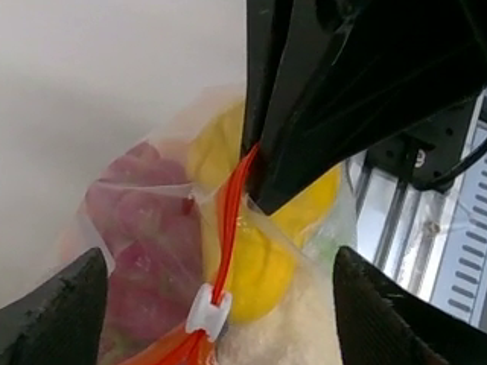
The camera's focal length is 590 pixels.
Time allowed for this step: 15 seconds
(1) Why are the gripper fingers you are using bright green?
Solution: They aren't green; they're black.
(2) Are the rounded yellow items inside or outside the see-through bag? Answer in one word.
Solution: Inside
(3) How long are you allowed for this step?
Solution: I am allowed 15 seconds for this step.
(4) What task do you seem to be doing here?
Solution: Gripping a bag by its top
